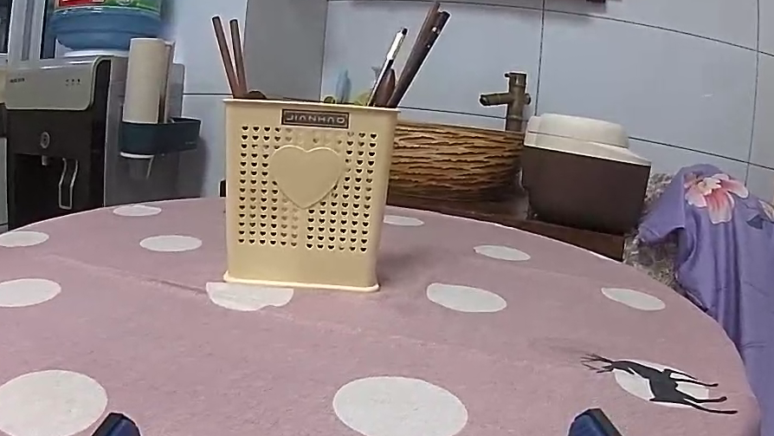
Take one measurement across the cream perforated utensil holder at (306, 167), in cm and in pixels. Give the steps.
Actual size ≈ 12.9 cm
Edge pixels: (227, 189), (385, 199)
Size in the image = √((385 − 227)² + (199 − 189)²) = 158 px
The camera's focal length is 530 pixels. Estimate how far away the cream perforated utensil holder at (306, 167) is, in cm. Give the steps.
Depth = focal length × actual size / size in the image = 530 × 12.9 / 158 = 43.3 cm
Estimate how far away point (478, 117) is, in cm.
130.4
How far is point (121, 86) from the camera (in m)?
0.936
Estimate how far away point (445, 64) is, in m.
1.301
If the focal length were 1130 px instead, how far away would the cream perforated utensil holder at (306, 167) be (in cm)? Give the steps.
Depth = focal length × actual size / size in the image = 1130 × 12.9 / 158 = 92.3 cm
